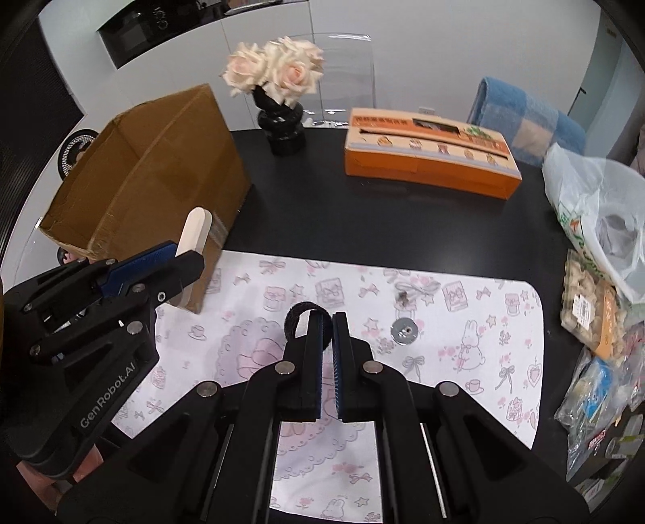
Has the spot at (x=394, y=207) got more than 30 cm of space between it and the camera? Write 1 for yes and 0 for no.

1

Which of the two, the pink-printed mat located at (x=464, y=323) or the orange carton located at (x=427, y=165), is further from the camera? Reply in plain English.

I'd go with the orange carton.

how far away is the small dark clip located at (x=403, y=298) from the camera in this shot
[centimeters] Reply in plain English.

Approximately 33.9 cm.

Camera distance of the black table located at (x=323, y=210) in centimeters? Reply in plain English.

The camera is 41.9 cm from the black table located at (x=323, y=210).

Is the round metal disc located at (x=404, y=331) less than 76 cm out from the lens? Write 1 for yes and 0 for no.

1

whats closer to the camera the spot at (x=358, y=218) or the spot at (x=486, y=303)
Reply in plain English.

The spot at (x=486, y=303) sits closer.

